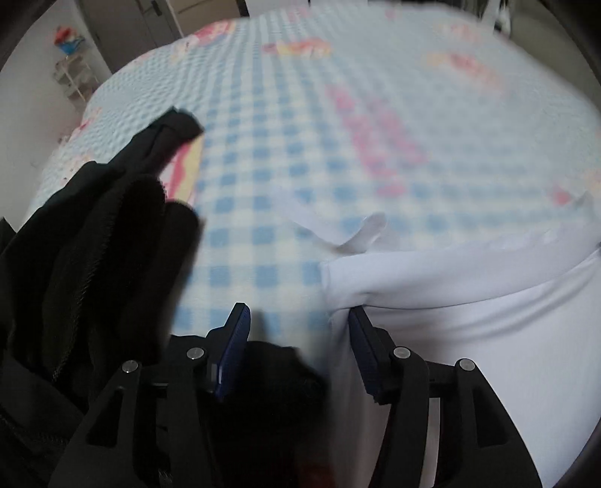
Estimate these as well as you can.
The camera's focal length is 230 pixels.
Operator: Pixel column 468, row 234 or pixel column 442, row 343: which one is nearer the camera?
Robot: pixel column 442, row 343
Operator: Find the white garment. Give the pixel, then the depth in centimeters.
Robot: column 450, row 301, 11.5 centimetres
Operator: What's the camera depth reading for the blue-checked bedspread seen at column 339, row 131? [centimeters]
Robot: 19.1
